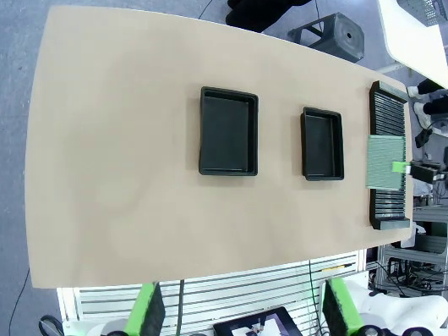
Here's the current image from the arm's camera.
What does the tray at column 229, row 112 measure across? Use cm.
12.9 cm.

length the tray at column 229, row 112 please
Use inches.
7.4 in.

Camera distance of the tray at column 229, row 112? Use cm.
68.0 cm.

